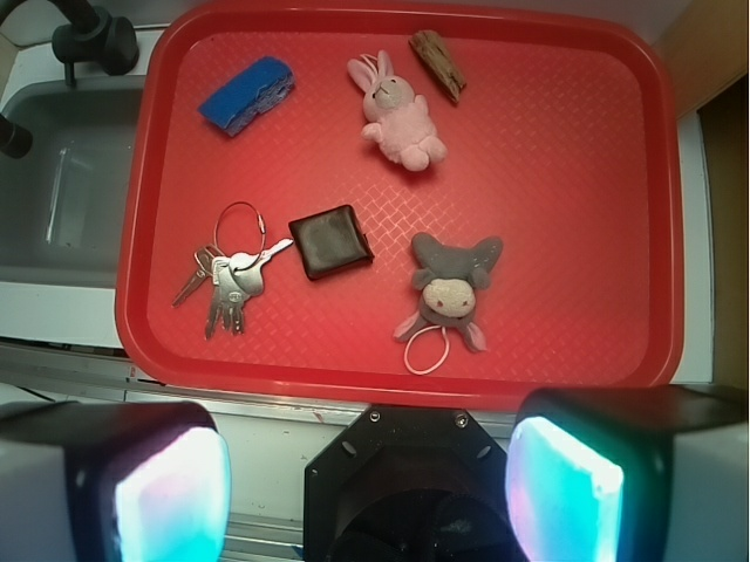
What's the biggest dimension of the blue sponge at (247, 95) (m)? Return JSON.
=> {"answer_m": 0.074}
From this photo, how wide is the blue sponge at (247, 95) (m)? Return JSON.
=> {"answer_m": 0.035}
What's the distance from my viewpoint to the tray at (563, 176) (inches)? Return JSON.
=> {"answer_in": 11.7}
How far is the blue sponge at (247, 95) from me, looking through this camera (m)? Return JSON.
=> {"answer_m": 0.294}
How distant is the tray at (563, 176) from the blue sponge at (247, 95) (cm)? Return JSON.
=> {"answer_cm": 25.4}
